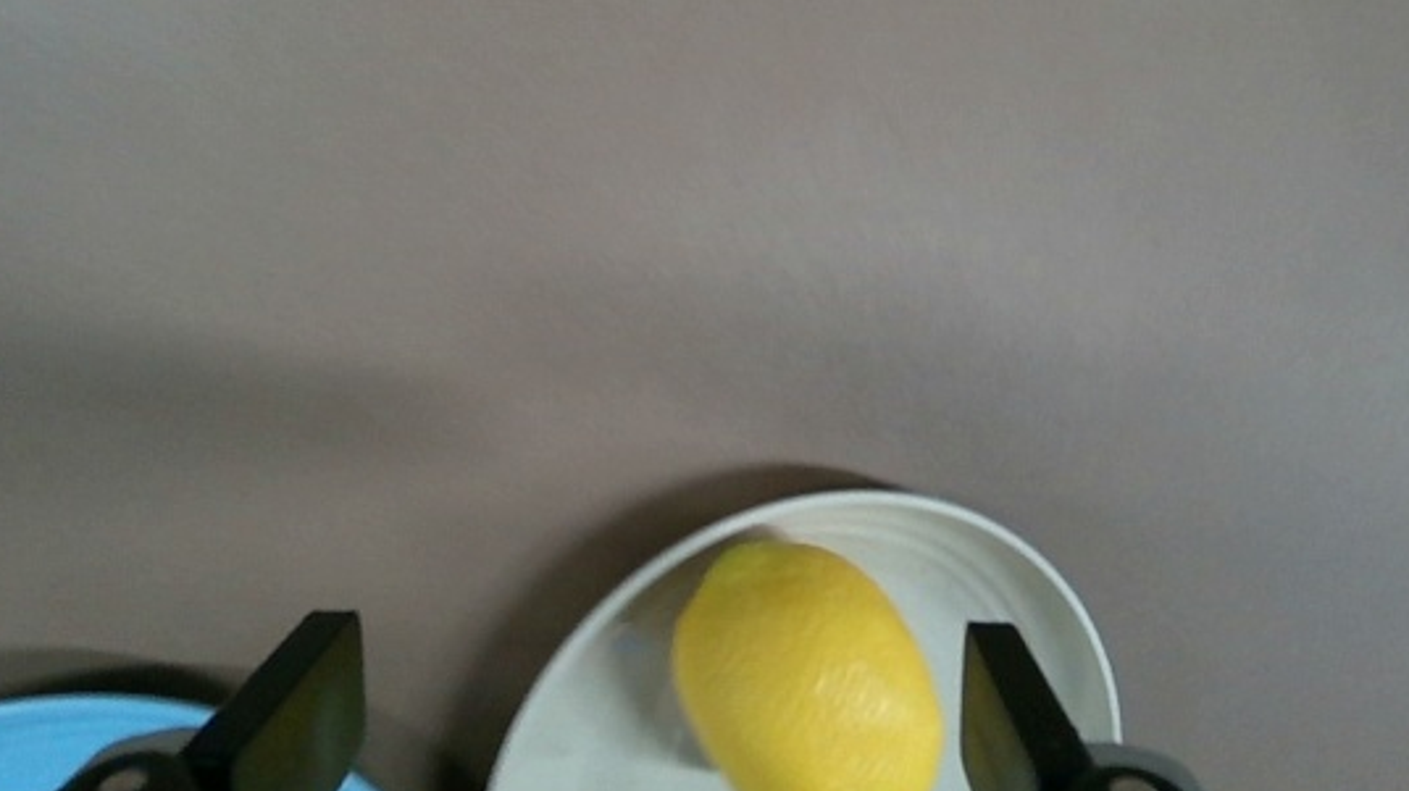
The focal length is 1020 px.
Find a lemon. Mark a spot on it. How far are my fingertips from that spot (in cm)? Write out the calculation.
Where the fingertips would meet: pixel (664, 669), depth ≈ 16.4 cm
Lemon: pixel (805, 687), depth ≈ 23.3 cm
Forward = object depth - fingertip depth = 23.3 - 16.4 = 6.9 cm
Right of the fingertips ≈ 2.8 cm
Down from the fingertips ≈ 3.0 cm
Straight-line distance = sqrt(forward^2 + right^2 + down^2) = sqrt(6.9^2 + 2.8^2 + 3.0^2) = 8.0 cm
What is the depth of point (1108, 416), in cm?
32.7
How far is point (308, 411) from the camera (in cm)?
25.6
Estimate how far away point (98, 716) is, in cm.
23.7
